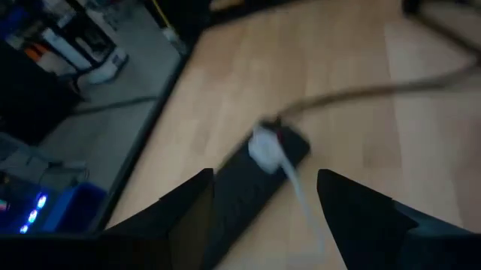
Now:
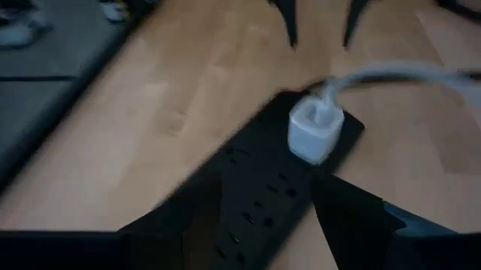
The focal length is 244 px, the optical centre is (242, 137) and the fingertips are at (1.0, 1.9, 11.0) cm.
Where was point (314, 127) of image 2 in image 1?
[261, 152]
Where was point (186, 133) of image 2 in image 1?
[208, 151]
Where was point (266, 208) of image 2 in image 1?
[244, 201]
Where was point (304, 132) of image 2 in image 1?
[257, 155]
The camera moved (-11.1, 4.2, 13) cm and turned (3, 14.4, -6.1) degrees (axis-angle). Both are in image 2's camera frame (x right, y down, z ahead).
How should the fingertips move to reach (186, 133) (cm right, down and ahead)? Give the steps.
In image 1: (208, 151)
Lens distortion: small
Without the rotation = (208, 151) rotated by (-3, -14.4, 6.1) degrees = (139, 158)
Parallax in x = 139 − 186 = -47 px
Pixels from centre = 139 − 242 = -103 px
Depth = (focal length × move right − pixels from centre × move ahead) ÷ parallax = (244 × (-11.1) − (-103) × 13) ÷ (-47) = (-2708.4 − (-1339)) ÷ (-47) = -1369.4 ÷ (-47) = 29.1 cm
Right of the camera = (x − centre x) × depth ÷ focal length = (186 − 242) × 29.1 ÷ 244 = -6.7 cm
Down from the camera = (y − centre y) × depth ÷ focal length = (133 − 137) × 29.1 ÷ 244 = -0.5 cm
Offset = (right, down, depth) − fingertips = (-6.7, -0.5, 29.1) − (1.0, 1.9, 11.0) = (-7.7, -2.4, 18.1) cm
Between the fingers? no
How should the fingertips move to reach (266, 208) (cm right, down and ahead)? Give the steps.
In image 1: (244, 201)
Lens distortion: small
Without the rotation = (244, 201) rotated by (-3, -14.4, 6.1) degrees = (173, 214)
Parallax in x = 173 − 266 = -93 px
Pixels from centre = 173 − 242 = -69 px
Depth = (focal length × move right − pixels from centre × move ahead) ÷ parallax = (244 × (-11.1) − (-69) × 13) ÷ (-93) = (-2708.4 − (-897)) ÷ (-93) = -1811.4 ÷ (-93) = 19.5 cm
Right of the camera = (x − centre x) × depth ÷ focal length = (266 − 242) × 19.5 ÷ 244 = 1.9 cm
Down from the camera = (y − centre y) × depth ÷ focal length = (208 − 137) × 19.5 ÷ 244 = 5.7 cm
Offset = (right, down, depth) − fingertips = (1.9, 5.7, 19.5) − (1.0, 1.9, 11.0) = (0.9, 3.8, 8.5) cm
Between the fingers? no
